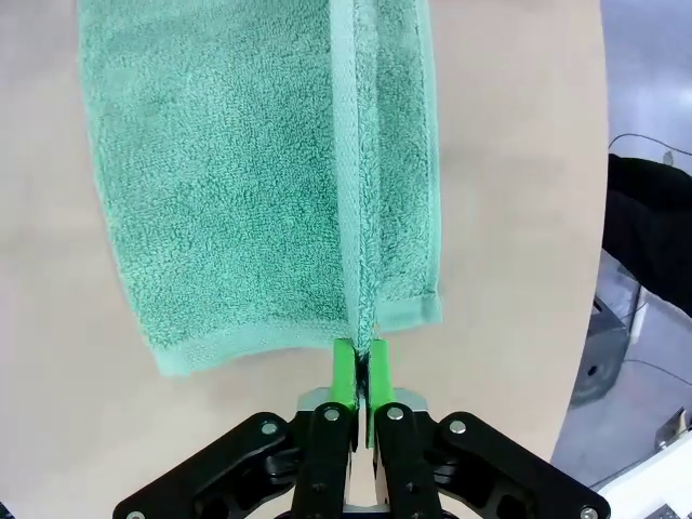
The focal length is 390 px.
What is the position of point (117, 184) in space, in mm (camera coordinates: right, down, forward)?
(-118, -43, 174)

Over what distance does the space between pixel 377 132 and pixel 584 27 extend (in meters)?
0.156

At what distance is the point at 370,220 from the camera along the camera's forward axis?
131 mm

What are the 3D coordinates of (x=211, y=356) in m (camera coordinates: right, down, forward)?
(-0.079, 0.051, 0.213)

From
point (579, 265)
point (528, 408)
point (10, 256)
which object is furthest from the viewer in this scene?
point (528, 408)

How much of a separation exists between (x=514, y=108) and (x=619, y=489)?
1.808 feet

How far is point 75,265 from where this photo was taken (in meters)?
0.185

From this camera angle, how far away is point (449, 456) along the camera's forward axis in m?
0.092

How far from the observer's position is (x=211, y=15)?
0.502ft

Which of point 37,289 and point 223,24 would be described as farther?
point 37,289

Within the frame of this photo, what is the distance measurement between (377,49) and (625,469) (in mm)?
627

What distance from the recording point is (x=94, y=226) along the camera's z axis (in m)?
0.180

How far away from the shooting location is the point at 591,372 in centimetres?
93.8

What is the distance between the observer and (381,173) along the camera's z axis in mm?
191

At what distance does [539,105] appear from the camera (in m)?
0.193

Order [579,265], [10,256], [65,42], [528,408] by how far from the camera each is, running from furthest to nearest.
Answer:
[528,408]
[579,265]
[10,256]
[65,42]

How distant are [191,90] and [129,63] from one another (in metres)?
0.038

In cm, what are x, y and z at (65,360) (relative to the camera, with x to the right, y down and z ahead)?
(-18.4, 6.0, 20.4)

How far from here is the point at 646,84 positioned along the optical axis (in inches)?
42.44

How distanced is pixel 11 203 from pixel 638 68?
173.2cm

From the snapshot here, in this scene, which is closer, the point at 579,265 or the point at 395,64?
the point at 395,64

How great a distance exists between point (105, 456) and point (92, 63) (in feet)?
0.883
